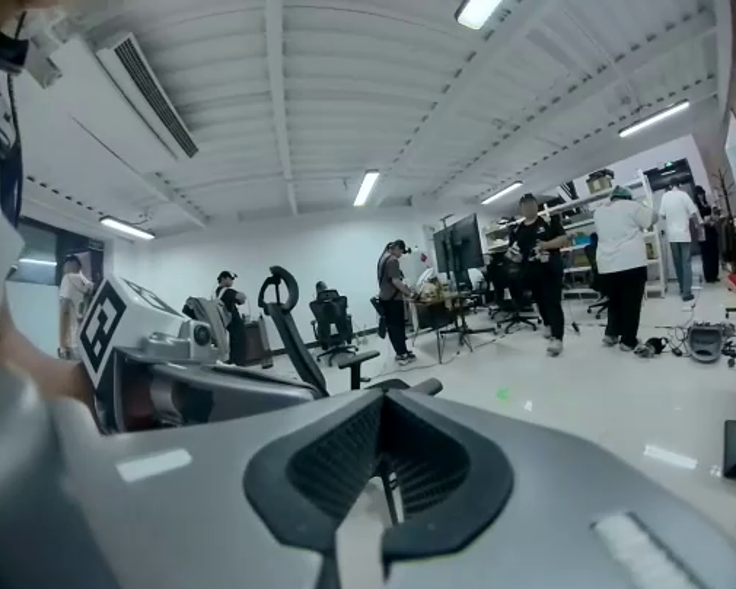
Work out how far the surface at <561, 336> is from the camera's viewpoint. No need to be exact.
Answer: 167 cm.
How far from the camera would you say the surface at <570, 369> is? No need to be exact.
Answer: 135 cm.
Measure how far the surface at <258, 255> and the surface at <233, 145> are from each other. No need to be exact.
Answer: 218 cm.
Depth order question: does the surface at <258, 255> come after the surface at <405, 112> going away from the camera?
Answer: Yep.
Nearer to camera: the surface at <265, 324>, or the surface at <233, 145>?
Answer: The surface at <233, 145>.
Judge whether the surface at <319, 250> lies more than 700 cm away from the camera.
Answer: Nope.
